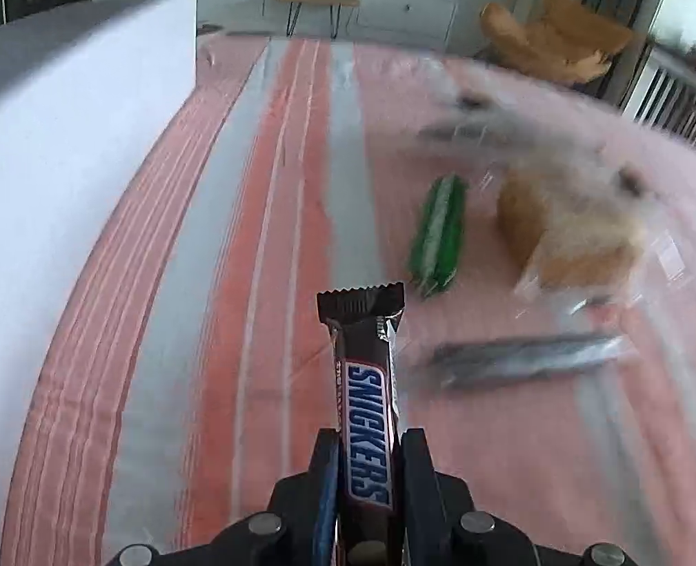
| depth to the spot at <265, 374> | 16 cm |
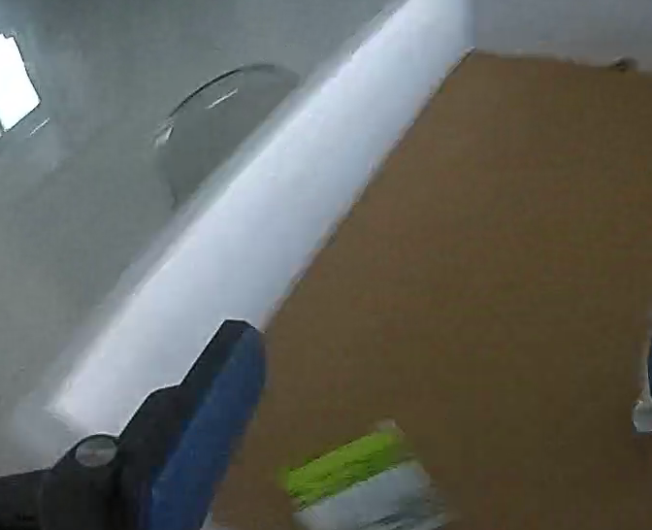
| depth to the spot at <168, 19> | 230 cm |
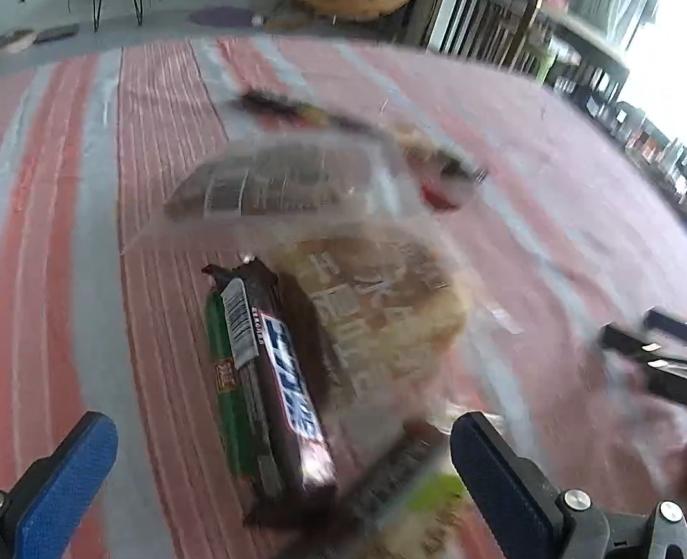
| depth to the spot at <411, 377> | 16 cm |
